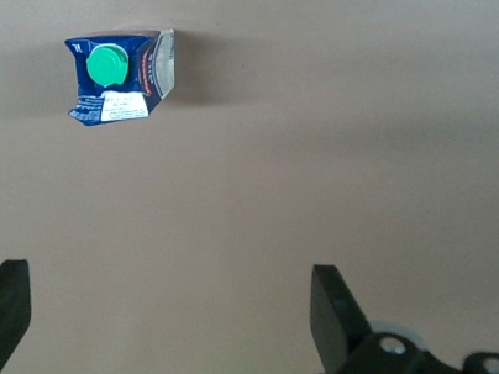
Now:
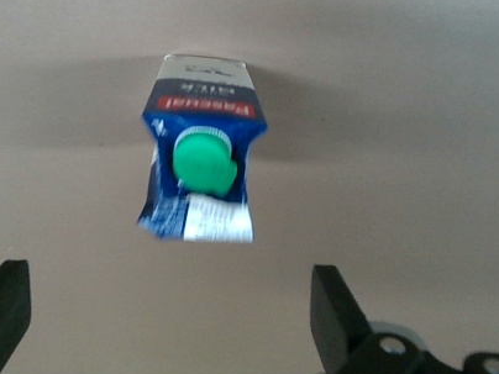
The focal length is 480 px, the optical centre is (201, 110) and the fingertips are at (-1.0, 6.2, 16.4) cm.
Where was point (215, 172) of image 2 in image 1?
[114, 70]
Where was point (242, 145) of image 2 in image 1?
[134, 53]
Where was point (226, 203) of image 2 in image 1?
[127, 93]
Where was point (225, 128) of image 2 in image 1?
[121, 43]
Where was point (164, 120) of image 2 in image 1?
[80, 43]
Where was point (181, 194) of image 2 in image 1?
[98, 93]
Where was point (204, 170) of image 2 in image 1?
[107, 71]
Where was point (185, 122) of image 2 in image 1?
[94, 43]
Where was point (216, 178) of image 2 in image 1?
[115, 74]
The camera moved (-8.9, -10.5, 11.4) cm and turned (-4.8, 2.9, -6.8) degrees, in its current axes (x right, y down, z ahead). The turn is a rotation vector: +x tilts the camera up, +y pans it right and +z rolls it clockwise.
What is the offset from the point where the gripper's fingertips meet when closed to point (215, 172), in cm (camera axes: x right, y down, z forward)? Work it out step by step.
Same point in image 1: (114, 70)
Lens distortion: small
With the camera's turn undone = (114, 70) rotated by (4.8, -2.9, 6.8) degrees = (95, 17)
Parallax in y = 17 - 172 = -155 px
Pixels from centre = 17 - 110 = -93 px
Depth = (focal length × move down - pixels from centre × move ahead) / parallax = (480 × (-10.5) - (-93) × 11.4) / (-155) = (-5040 - (-1060.2)) / (-155) = -3979.8 / (-155) = 25.7 cm
Right of the camera = (x - centre x) × depth / focal length = (215 - 201) × 25.7 / 480 = 0.7 cm
Down from the camera = (y - centre y) × depth / focal length = (172 - 110) × 25.7 / 480 = 3.3 cm
From the fingertips = (right, down, depth) - fingertips = (0.7, 3.3, 25.7) - (-1.0, 6.2, 16.4) = (1.7, -2.9, 9.3) cm
Would closing now pinch that exact spot? no
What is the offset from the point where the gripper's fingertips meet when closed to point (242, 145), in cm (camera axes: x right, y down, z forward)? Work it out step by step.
Same point in image 1: (134, 53)
Lens distortion: small
With the camera's turn undone = (134, 53) rotated by (4.8, -2.9, 6.8) degrees = (118, 2)
Parallax in y = 2 - 145 = -143 px
Pixels from centre = 2 - 110 = -108 px
Depth = (focal length × move down - pixels from centre × move ahead) / parallax = (480 × (-10.5) - (-108) × 11.4) / (-143) = (-5040 - (-1231.2)) / (-143) = -3808.8 / (-143) = 26.6 cm
Right of the camera = (x - centre x) × depth / focal length = (242 - 201) × 26.6 / 480 = 2.3 cm
Down from the camera = (y - centre y) × depth / focal length = (145 - 110) × 26.6 / 480 = 1.9 cm
From the fingertips = (right, down, depth) - fingertips = (2.3, 1.9, 26.6) - (-1.0, 6.2, 16.4) = (3.3, -4.3, 10.2) cm
Would closing now pinch that exact spot? no
